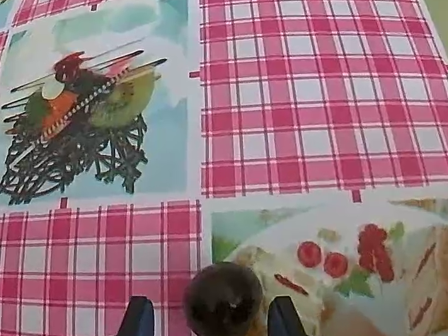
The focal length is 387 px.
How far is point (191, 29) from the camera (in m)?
0.181
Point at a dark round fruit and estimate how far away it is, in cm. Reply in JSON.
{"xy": [223, 303], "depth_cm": 11.6}
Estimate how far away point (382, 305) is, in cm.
13.0
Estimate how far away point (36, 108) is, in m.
0.182
